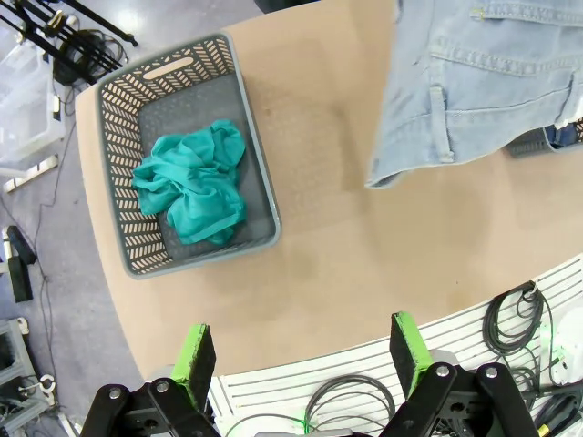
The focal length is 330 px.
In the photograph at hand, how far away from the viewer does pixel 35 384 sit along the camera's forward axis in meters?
1.34

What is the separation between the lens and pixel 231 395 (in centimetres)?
67.8

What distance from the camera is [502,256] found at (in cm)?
49.2

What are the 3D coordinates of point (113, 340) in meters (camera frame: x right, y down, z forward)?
(-0.889, 0.609, 1.415)

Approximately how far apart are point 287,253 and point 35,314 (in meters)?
1.84

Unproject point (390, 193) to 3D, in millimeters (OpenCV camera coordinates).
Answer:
(159, -42, 505)

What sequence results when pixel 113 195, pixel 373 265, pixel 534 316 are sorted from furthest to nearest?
pixel 534 316
pixel 373 265
pixel 113 195

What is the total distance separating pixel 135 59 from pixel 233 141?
139.1 centimetres

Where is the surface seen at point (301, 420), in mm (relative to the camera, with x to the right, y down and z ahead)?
(27, 458, 658)

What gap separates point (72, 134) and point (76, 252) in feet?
2.06

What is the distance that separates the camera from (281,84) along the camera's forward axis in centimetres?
51.5

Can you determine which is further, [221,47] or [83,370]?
[83,370]

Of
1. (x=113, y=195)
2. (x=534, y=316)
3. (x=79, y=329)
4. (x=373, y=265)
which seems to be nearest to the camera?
(x=113, y=195)

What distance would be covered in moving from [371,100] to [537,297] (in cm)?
60.1

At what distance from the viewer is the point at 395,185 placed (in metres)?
0.51

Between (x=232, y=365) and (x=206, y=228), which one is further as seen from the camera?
(x=232, y=365)

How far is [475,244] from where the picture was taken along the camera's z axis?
495mm

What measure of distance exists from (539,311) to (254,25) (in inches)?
34.51

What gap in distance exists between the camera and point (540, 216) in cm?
48.4

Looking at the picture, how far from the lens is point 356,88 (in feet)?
1.66

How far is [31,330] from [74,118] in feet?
4.20

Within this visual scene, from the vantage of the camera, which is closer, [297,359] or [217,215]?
[217,215]

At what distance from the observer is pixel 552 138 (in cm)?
44.5
